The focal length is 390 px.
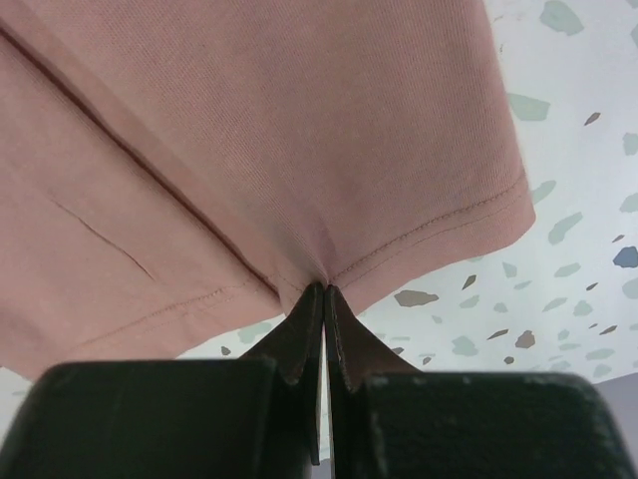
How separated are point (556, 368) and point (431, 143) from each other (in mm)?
212

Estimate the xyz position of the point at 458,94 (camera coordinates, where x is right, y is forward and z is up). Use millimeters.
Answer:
(40, 119, 46)

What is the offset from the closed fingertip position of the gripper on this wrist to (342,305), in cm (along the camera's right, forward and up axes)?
(0.6, -3.1, 0.0)

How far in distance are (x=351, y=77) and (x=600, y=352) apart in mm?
248

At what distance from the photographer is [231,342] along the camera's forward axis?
0.206 m

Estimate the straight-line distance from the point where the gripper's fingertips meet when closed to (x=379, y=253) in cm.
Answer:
2.8

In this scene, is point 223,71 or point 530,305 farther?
point 530,305

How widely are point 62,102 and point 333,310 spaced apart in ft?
0.322

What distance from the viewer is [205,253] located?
15.3 centimetres

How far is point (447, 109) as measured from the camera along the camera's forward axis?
0.123 metres

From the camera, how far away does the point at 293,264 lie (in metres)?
0.162

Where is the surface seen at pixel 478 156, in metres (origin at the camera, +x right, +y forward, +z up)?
(0.052, 0.132, 0.030)

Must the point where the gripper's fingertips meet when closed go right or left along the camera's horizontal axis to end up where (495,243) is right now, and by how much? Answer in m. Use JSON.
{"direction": "right", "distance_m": 0.066}

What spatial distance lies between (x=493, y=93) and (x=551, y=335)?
17.2 centimetres

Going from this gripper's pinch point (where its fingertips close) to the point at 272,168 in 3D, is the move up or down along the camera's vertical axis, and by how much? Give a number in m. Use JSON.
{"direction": "up", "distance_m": 0.044}

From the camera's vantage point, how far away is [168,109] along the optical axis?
11.4 cm

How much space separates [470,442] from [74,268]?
0.165m

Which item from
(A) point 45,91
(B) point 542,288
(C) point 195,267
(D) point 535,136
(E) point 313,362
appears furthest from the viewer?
(B) point 542,288

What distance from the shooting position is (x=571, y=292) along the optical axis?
0.203 m

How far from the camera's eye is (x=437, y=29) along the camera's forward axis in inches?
4.17

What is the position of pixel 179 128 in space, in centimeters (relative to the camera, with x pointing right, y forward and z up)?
(-4.5, 11.8, 3.6)

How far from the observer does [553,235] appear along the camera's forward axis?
0.171m

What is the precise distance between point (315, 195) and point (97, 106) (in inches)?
2.91

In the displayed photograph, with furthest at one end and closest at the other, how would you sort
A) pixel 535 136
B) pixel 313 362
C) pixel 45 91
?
pixel 535 136 → pixel 45 91 → pixel 313 362

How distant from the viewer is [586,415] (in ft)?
0.103

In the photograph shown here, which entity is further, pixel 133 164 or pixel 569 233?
pixel 569 233
